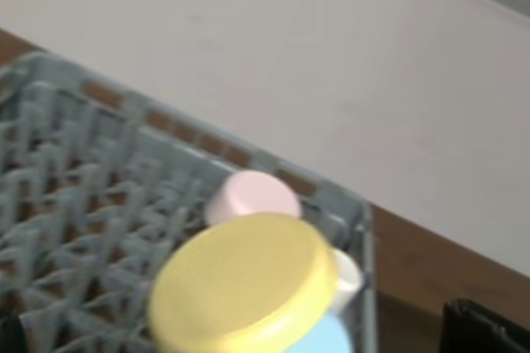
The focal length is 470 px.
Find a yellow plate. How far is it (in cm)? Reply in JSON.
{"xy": [245, 283], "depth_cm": 40.0}
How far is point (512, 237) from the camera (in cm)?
77.3
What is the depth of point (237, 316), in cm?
36.9
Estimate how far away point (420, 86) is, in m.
0.687
